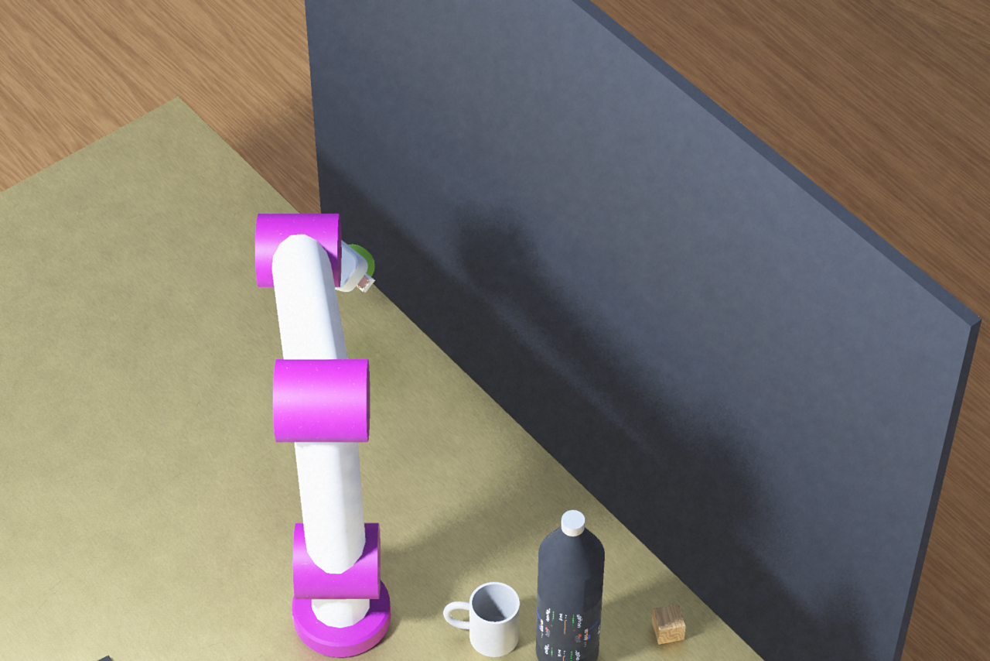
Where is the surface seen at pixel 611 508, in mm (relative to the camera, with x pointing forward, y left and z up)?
(4241, -200, -307)

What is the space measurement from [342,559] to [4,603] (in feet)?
1.748

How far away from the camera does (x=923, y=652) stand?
4.511 m

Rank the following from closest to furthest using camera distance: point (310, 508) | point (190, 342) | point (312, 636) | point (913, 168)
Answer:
point (310, 508) < point (312, 636) < point (190, 342) < point (913, 168)

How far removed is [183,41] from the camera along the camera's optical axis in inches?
218.08

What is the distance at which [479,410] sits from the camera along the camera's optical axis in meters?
3.699

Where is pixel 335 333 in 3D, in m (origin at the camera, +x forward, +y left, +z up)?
(3.152, 0.204, -0.003)

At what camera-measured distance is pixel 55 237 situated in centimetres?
392.0

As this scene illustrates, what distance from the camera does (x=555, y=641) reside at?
333.9cm

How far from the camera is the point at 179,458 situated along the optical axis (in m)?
3.640

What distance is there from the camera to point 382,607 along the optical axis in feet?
11.257

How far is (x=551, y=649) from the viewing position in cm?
336.0

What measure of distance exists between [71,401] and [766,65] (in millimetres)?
2283

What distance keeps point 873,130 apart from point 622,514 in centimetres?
149.9

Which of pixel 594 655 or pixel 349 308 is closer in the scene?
pixel 594 655

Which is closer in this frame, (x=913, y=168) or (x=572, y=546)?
(x=572, y=546)

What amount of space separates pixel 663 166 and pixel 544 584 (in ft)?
2.133
